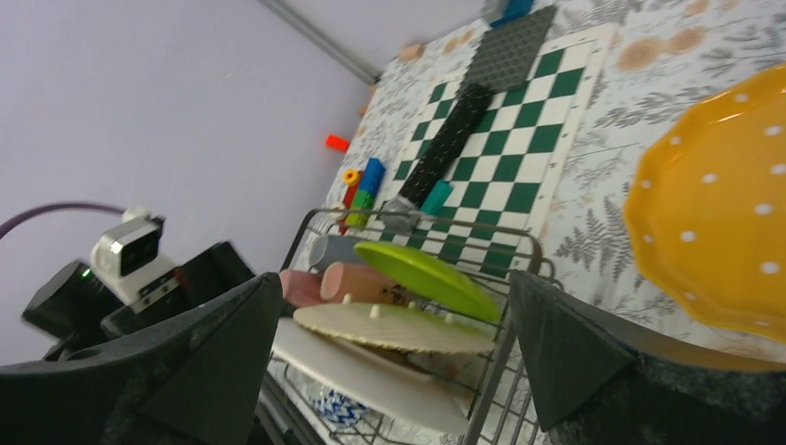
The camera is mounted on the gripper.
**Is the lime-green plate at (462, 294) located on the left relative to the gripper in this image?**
no

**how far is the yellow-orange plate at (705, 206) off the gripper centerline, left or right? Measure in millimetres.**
right: 225 millimetres

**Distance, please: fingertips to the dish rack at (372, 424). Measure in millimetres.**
about 380 millimetres

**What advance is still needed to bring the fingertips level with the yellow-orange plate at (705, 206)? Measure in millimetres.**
about 114 millimetres

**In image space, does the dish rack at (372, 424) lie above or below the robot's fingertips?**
below

